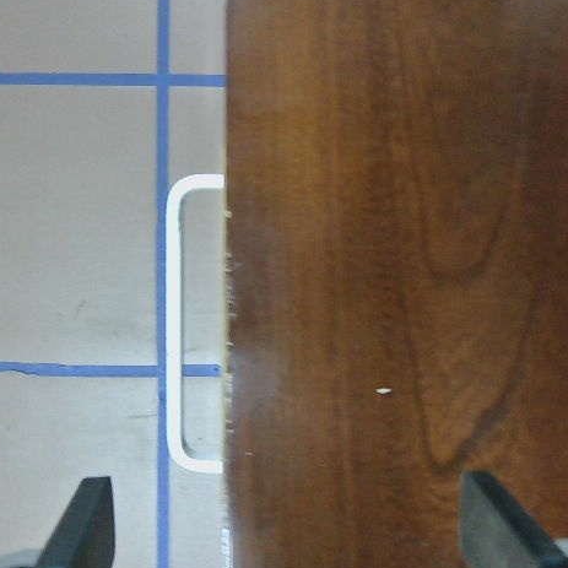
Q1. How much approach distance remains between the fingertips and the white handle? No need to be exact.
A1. Approx. 33cm

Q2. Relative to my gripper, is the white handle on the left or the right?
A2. Left

